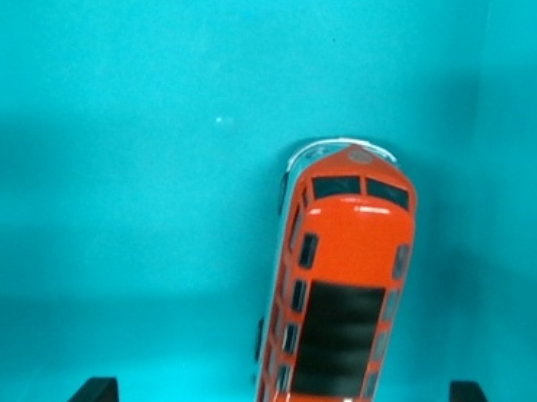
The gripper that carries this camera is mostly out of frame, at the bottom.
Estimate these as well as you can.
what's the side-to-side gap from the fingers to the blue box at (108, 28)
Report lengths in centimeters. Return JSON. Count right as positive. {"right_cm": -7.1}
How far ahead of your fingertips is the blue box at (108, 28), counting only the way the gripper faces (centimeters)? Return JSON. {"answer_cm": 6.1}
